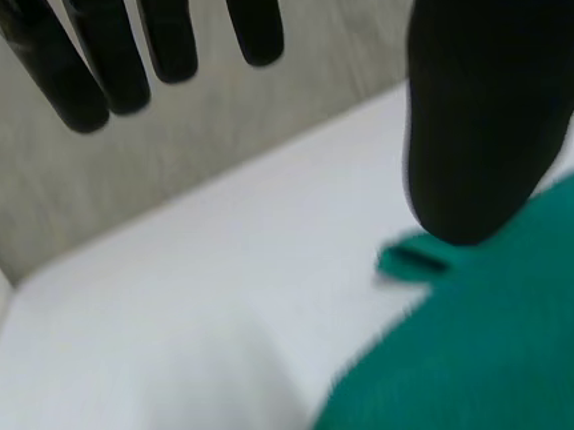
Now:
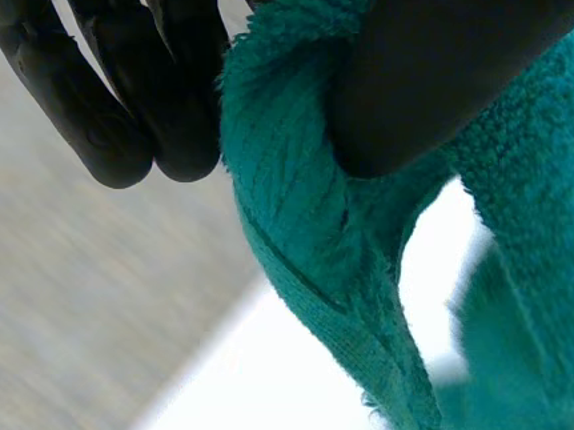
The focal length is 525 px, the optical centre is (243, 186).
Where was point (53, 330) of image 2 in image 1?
[57, 135]
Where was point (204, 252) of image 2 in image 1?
[203, 124]
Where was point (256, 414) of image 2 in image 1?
[198, 247]
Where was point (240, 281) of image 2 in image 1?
[222, 161]
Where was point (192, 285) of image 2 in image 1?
[182, 147]
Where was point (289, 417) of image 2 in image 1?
[224, 253]
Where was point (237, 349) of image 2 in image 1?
[200, 204]
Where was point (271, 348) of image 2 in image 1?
[228, 209]
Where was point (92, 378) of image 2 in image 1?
[73, 187]
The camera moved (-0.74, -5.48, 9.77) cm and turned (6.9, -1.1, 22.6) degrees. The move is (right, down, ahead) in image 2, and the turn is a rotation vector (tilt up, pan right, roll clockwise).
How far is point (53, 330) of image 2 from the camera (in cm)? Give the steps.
Same point in image 1: (57, 135)
Lens distortion: small
With the camera's turn undone = (57, 135) rotated by (-6.9, 1.1, -22.6) degrees = (74, 270)
Parallax in y = 270 − 330 = -60 px
Pixels from centre = 270 − 186 = 84 px
Depth = (focal length × move down − pixels from centre × move ahead) ÷ parallax = (525 × (-5.48) − 84 × 9.77) ÷ (-60) = (-2877 − 820.68) ÷ (-60) = -3697.68 ÷ (-60) = 61.6 cm
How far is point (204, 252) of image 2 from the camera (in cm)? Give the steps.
Same point in image 1: (203, 124)
Lens distortion: small
With the camera's turn undone = (203, 124) rotated by (-6.9, 1.1, -22.6) degrees = (205, 204)
Parallax in y = 204 − 252 = -48 px
Pixels from centre = 204 − 186 = 18 px
Depth = (focal length × move down − pixels from centre × move ahead) ÷ parallax = (525 × (-5.48) − 18 × 9.77) ÷ (-48) = (-2877 − 175.86) ÷ (-48) = -3052.86 ÷ (-48) = 63.6 cm
